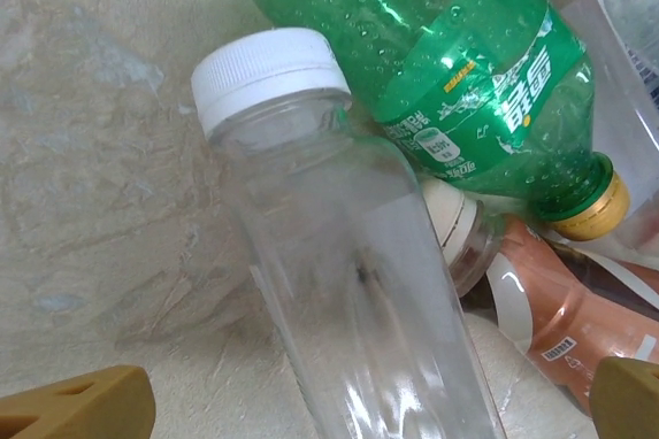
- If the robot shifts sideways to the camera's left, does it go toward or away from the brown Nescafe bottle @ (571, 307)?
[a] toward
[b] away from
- b
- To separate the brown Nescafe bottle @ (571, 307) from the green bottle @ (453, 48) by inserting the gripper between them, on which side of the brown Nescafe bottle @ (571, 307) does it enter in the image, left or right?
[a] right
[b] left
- b
